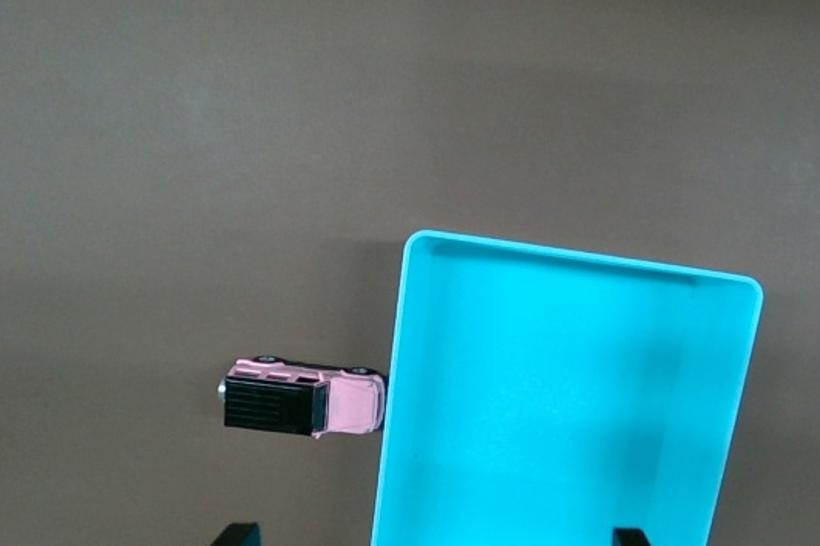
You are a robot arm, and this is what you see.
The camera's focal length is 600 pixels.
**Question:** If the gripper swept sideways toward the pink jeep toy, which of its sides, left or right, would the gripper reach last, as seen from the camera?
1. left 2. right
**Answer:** 1

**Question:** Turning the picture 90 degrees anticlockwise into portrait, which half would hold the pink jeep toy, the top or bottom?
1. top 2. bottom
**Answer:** 2

